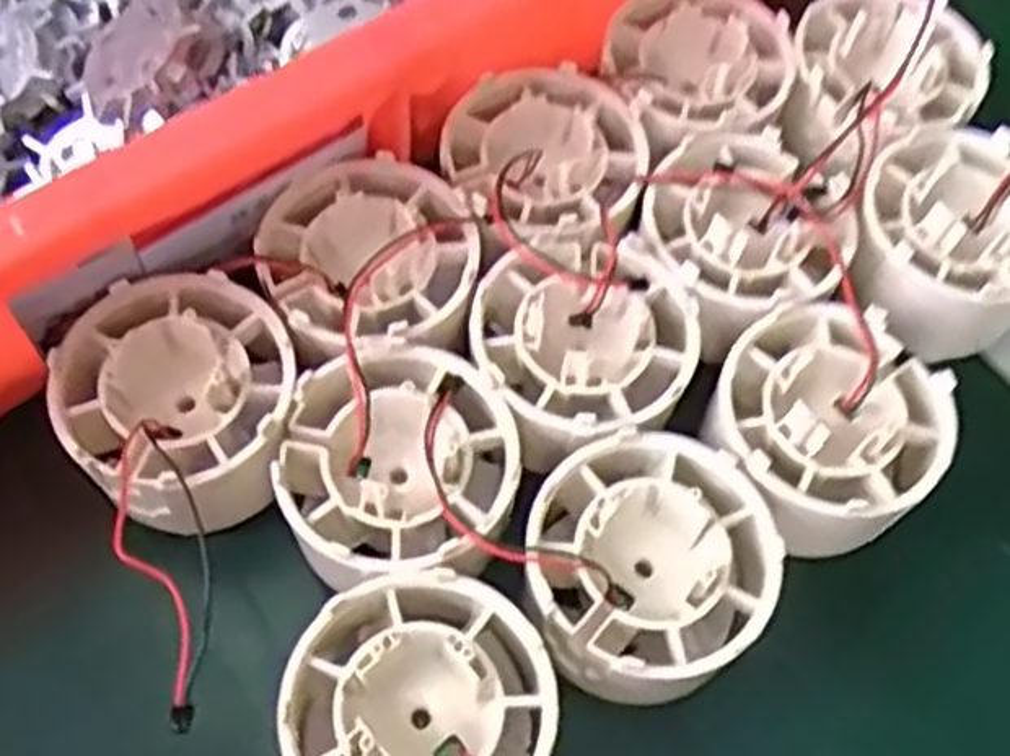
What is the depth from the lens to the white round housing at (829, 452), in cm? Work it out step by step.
Edge pixels: (760, 318), (908, 513)
True span across the view ≈ 5.7 cm
Span in the image = √((908 - 760)² + (513 - 318)²) = 245 px
Focal length ≈ 1050 px
Distance = focal length · true span / span in the image = 1050 · 5.7 / 245 = 24.4 cm
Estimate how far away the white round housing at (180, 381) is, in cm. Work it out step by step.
Edge pixels: (172, 273), (172, 534)
True span across the view ≈ 5.8 cm
Span in the image = 534 - 273 = 261 px
Distance = focal length · true span / span in the image = 1050 · 5.8 / 261 = 23.3 cm
